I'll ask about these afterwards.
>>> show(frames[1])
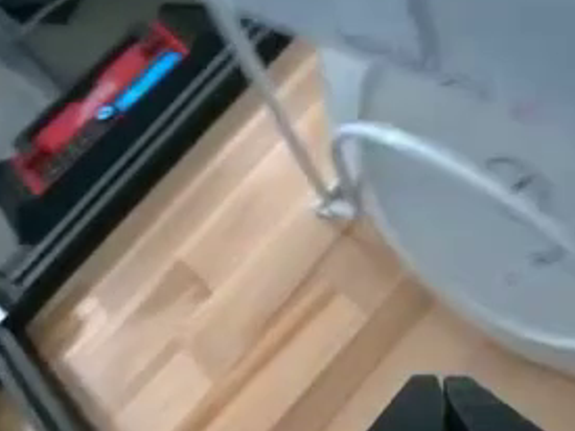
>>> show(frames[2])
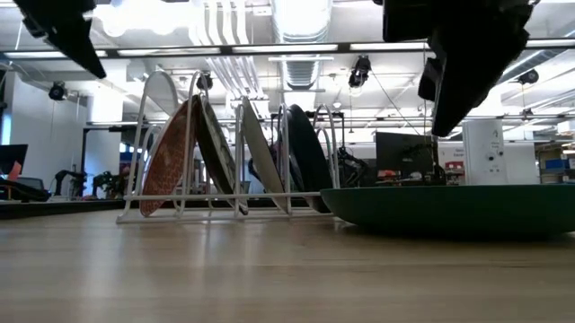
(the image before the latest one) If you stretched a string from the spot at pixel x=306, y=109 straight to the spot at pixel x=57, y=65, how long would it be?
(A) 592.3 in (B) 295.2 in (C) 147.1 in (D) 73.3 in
(D)
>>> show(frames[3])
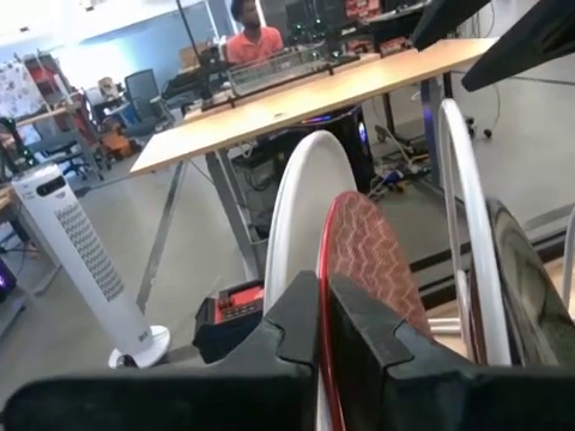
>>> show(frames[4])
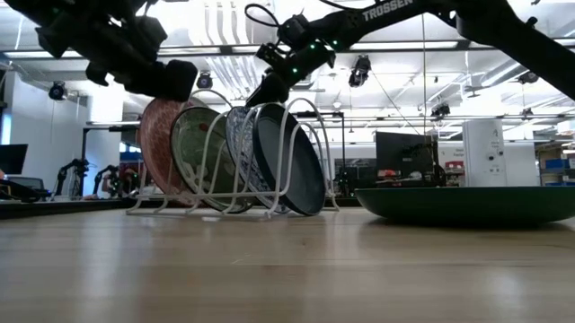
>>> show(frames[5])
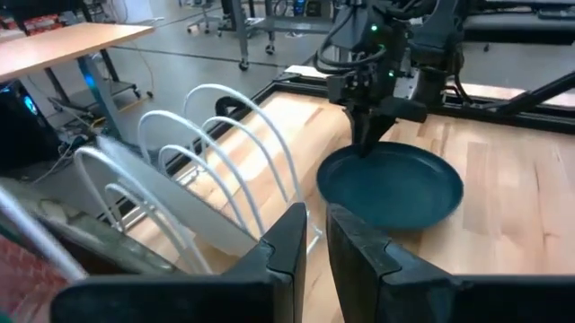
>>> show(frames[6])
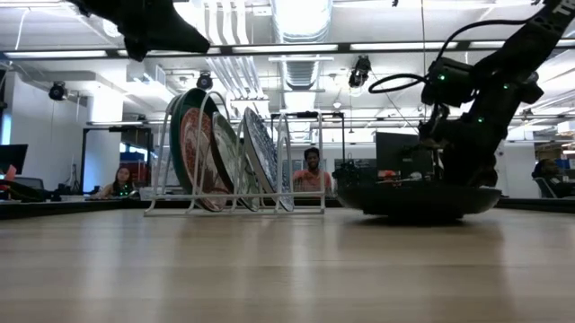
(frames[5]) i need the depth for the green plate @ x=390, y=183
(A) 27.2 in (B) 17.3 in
(B)
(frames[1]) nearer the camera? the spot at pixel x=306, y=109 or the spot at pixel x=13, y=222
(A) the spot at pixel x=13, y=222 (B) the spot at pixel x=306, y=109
(B)
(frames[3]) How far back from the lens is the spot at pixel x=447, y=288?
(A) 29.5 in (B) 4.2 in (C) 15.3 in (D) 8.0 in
(C)
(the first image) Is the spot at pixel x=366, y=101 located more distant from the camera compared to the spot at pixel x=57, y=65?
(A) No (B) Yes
(A)
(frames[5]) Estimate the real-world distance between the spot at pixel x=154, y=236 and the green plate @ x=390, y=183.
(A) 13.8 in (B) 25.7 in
(A)
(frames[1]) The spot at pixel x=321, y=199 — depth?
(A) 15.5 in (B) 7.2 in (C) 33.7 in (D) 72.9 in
(A)
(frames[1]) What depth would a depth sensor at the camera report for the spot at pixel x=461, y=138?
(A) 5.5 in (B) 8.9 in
(B)
